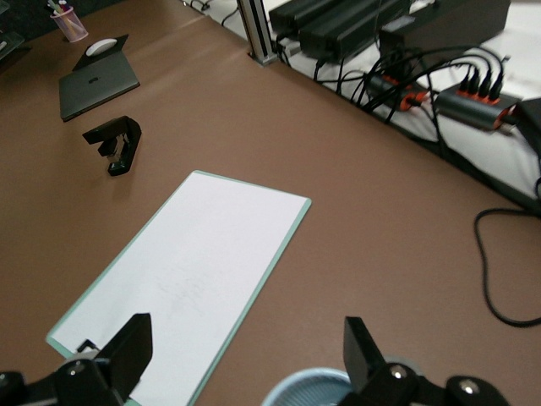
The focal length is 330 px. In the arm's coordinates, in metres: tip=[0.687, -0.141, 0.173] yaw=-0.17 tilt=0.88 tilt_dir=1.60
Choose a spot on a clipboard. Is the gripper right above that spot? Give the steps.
Clipboard: at (194, 270)
Where the gripper would land: (306, 399)
Error right in the picture ≈ -0.128 m
Error up in the picture ≈ 0.151 m
Picture right, in the arm's axes = (cos(yaw), sin(yaw)) = (cos(-0.17), sin(-0.17)) = (0.986, -0.169)
Picture up, in the arm's axes = (-sin(yaw), cos(yaw)) = (0.169, 0.986)
Move = error right * picture right + error up * picture up = -0.128 * (0.986, -0.169) + 0.151 * (0.169, 0.986) = (-0.101, 0.171) m
Goal = tip + move = (0.687, -0.141) + (-0.101, 0.171) = (0.586, 0.030) m
Distance to move = sqrt((-0.101)^2 + 0.171^2) = 0.199 m
Lined up (within 0.02 m)? 0.199 >= 0.02, so no
